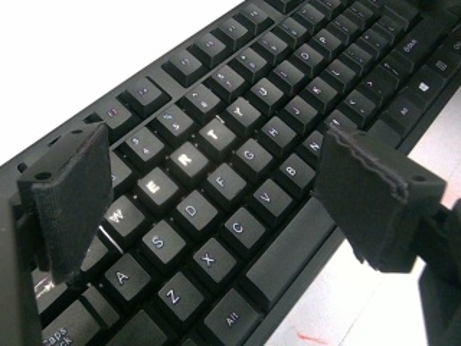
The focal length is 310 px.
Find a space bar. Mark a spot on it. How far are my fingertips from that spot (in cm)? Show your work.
Where the fingertips would meet: pixel (207, 159), depth: about 10.8 cm
Space bar: pixel (272, 273), depth: about 12.5 cm
Forward = object depth - fingertip depth = 12.5 - 10.8 = 1.7 cm
Right of the fingertips: about 2.7 cm
Down from the fingertips: about 4.5 cm
Straight-line distance = sqrt(forward^2 + right^2 + down^2) = sqrt(1.7^2 + 2.7^2 + 4.5^2) = 5.5 cm
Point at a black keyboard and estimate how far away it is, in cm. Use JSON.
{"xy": [219, 238], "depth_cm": 13.1}
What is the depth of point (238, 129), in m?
0.152
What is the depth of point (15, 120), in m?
0.163
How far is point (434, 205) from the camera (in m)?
0.063
